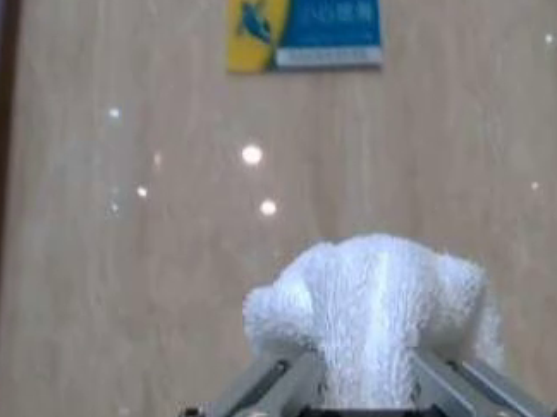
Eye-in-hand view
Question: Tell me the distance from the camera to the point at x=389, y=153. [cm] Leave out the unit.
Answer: 41.4

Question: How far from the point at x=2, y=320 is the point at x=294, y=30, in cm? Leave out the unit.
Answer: 26.2

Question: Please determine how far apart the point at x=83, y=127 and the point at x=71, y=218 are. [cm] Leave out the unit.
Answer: 5.2

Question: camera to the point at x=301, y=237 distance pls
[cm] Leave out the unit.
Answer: 40.7

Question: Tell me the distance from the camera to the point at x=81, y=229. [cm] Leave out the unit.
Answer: 41.7

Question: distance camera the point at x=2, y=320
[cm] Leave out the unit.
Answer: 40.9

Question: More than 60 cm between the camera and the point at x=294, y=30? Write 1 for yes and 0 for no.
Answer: 0

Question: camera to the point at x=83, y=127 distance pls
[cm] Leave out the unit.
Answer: 42.9

